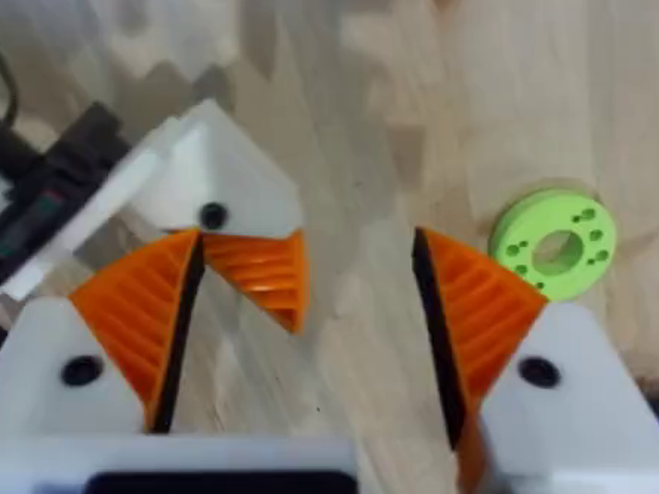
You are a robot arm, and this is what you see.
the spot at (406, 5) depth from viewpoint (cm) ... 32.9
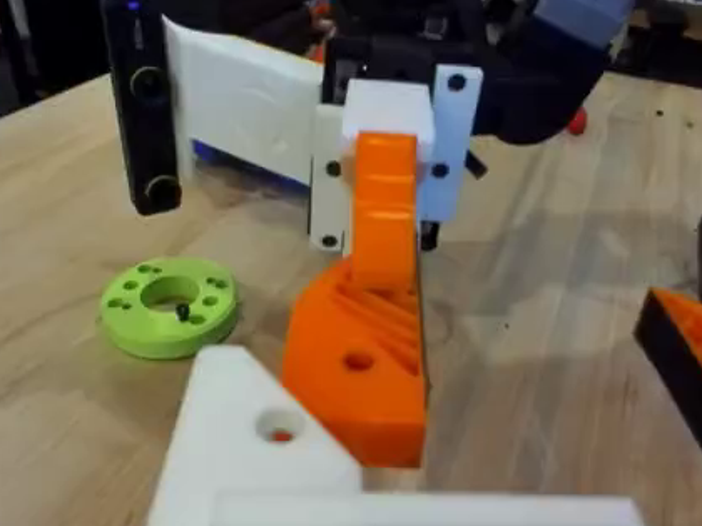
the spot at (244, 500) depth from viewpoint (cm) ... 12.7
